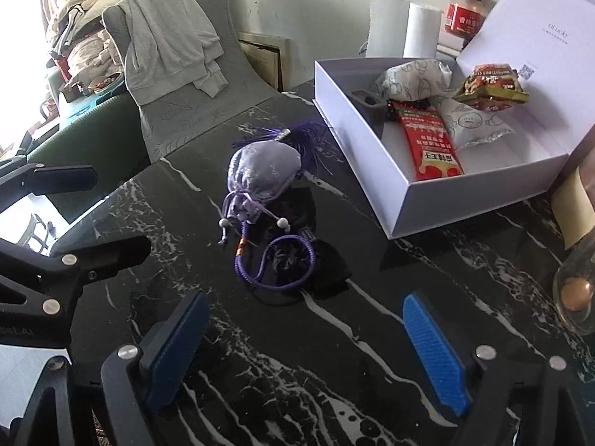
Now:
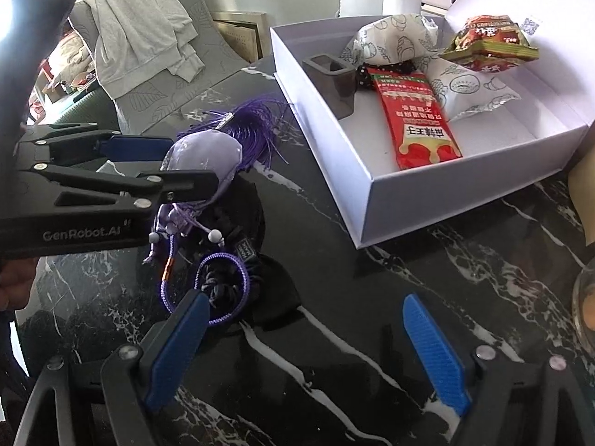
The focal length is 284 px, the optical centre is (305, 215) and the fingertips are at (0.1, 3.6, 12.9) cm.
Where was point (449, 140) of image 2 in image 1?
[456, 164]
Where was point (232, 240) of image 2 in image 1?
[296, 226]
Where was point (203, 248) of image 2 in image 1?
[271, 233]
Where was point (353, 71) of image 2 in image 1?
[385, 106]
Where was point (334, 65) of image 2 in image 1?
[369, 99]
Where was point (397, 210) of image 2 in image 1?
[421, 211]
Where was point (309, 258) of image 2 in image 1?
[353, 244]
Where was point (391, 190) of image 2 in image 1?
[420, 194]
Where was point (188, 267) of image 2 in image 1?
[253, 248]
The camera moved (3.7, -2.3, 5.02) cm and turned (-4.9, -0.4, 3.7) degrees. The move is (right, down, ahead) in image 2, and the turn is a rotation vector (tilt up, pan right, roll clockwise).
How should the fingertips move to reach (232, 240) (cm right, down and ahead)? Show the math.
Match in image 1: (296, 226)
Lens distortion: small
With the camera's turn undone = (296, 226) rotated by (4.9, 0.4, -3.7) degrees = (298, 202)
Disparity in x = 298 - 232 = 66 px
Pixels from centre = 298 - 305 = -7 px
Depth = (focal length * move right - pixels from centre * move ahead) / disparity = (284 * 3.7 - (-7) * 5.02) / 66 = (1050.8 - (-35.14)) / 66 = 1085.94 / 66 = 16.5 cm
Right of the camera ≈ -4.4 cm
Down from the camera ≈ 1.5 cm
Offset = (right, down, depth) - fingertips = (-4.4, 1.5, 16.5) - (0.1, 3.6, 12.9) = (-4.5, -2.1, 3.6) cm
Between the fingers? no
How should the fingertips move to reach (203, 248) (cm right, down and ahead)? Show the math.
Match in image 1: (271, 233)
Lens distortion: too large to triangulate
Depth ≈ 16.0 cm
Right of the camera ≈ -6.0 cm
Down from the camera ≈ 2.0 cm
Offset = (right, down, depth) - fingertips = (-6.0, 2.0, 16.0) - (0.1, 3.6, 12.9) = (-6.1, -1.6, 3.1) cm
Between the fingers? no
